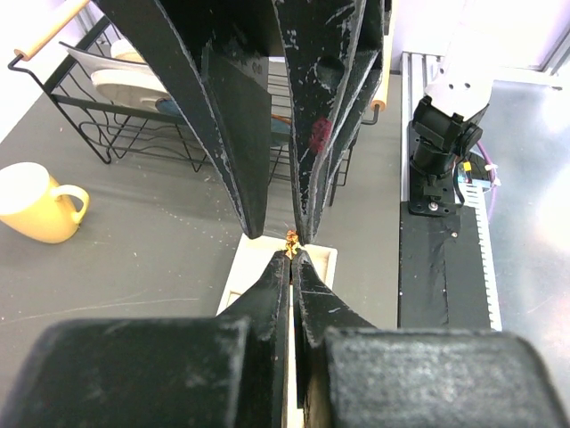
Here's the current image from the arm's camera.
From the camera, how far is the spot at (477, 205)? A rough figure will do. 54 centimeters
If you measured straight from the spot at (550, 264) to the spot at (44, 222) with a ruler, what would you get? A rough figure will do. 70 centimeters
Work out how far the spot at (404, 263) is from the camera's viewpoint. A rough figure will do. 49 centimeters
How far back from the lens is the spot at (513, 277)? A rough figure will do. 48 centimeters
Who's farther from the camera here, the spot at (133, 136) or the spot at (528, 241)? The spot at (133, 136)
